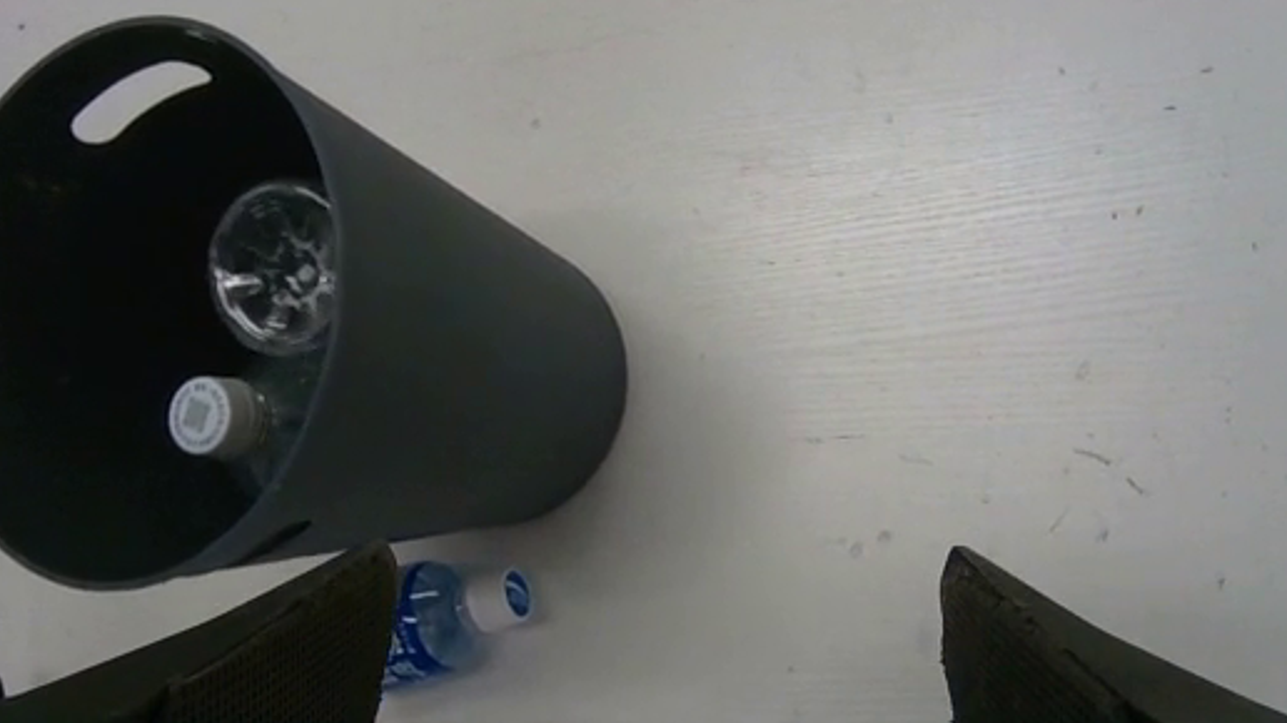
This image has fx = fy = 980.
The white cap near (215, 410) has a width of 3.5 centimeters.
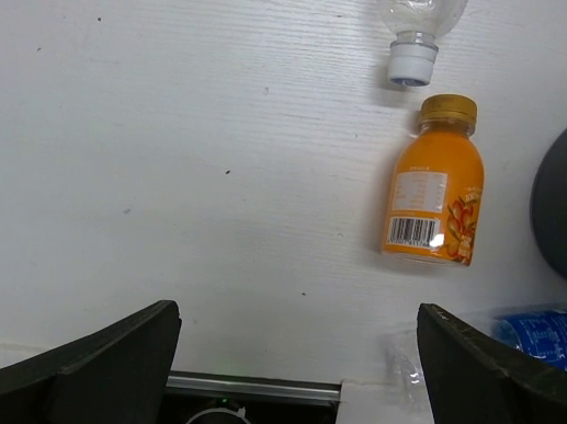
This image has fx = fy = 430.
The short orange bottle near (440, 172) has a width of 5.9 centimeters.
